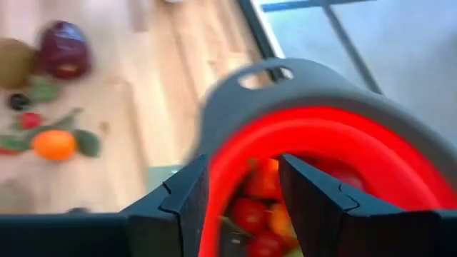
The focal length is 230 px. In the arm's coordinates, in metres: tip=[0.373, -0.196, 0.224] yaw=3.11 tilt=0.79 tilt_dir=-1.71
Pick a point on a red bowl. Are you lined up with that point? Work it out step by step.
Red bowl: at (327, 132)
Spot straight below the gripper: (231, 189)
Error right in the picture ≈ 0.070 m
Error up in the picture ≈ 0.040 m
Picture right, in the arm's axes = (cos(yaw), sin(yaw)) = (cos(3.11), sin(3.11)) = (-1.000, 0.032)
Picture up, in the arm's axes = (-sin(yaw), cos(yaw)) = (-0.032, -1.000)
Move = error right × picture right + error up × picture up = 0.070 × (-1.000, 0.032) + 0.040 × (-0.032, -1.000) = (-0.071, -0.038) m
New position = tip + move = (0.373, -0.196) + (-0.071, -0.038) = (0.302, -0.234) m
Length of the move = √((-0.071)² + (-0.038)²) = 0.081 m
Lined up (within 0.02 m)? 0.081 ≥ 0.02, so no
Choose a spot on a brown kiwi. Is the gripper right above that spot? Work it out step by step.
Brown kiwi: at (18, 54)
Spot straight below the gripper: (231, 189)
Error right in the picture ≈ -0.275 m
Error up in the picture ≈ 0.187 m
Picture right, in the arm's axes = (cos(yaw), sin(yaw)) = (cos(3.11), sin(3.11)) = (-1.000, 0.032)
Picture up, in the arm's axes = (-sin(yaw), cos(yaw)) = (-0.032, -1.000)
Move = error right × picture right + error up × picture up = -0.275 × (-1.000, 0.032) + 0.187 × (-0.032, -1.000) = (0.269, -0.196) m
New position = tip + move = (0.373, -0.196) + (0.269, -0.196) = (0.642, -0.392) m
Length of the move = √(0.269² + (-0.196)²) = 0.333 m
Lined up (within 0.02 m)? 0.333 ≥ 0.02, so no
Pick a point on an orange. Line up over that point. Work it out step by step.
Orange: at (54, 142)
Spot straight below the gripper: (231, 189)
Error right in the picture ≈ -0.204 m
Error up in the picture ≈ 0.072 m
Picture right, in the arm's axes = (cos(yaw), sin(yaw)) = (cos(3.11), sin(3.11)) = (-1.000, 0.032)
Picture up, in the arm's axes = (-sin(yaw), cos(yaw)) = (-0.032, -1.000)
Move = error right × picture right + error up × picture up = -0.204 × (-1.000, 0.032) + 0.072 × (-0.032, -1.000) = (0.202, -0.079) m
New position = tip + move = (0.373, -0.196) + (0.202, -0.079) = (0.575, -0.275) m
Length of the move = √(0.202² + (-0.079)²) = 0.217 m
Lined up already (within 0.02 m)? 0.217 ≥ 0.02, so no
